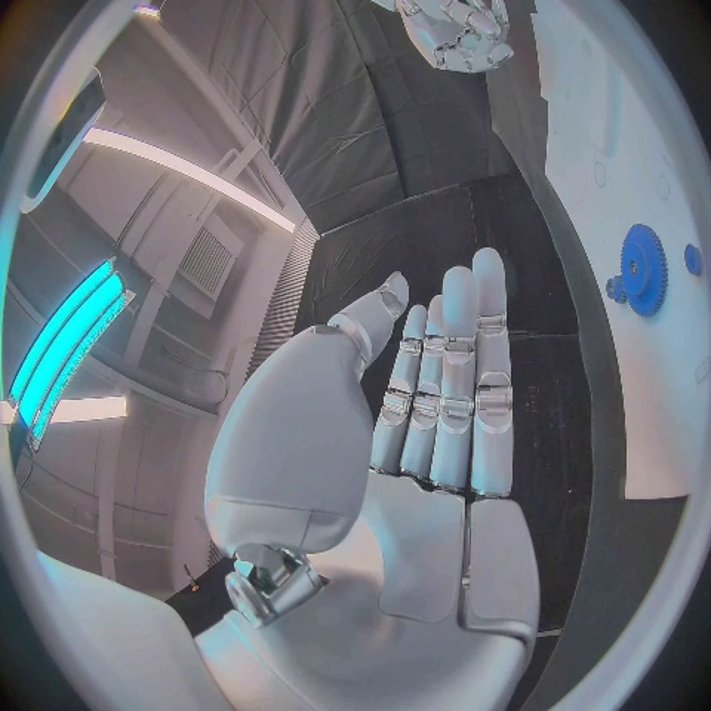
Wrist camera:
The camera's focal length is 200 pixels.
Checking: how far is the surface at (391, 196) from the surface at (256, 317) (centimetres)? 146 centimetres
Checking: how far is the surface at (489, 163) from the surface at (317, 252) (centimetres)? 128 centimetres
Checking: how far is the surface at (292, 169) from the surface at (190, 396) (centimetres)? 168 centimetres
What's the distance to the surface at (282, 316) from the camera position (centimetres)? 144 centimetres
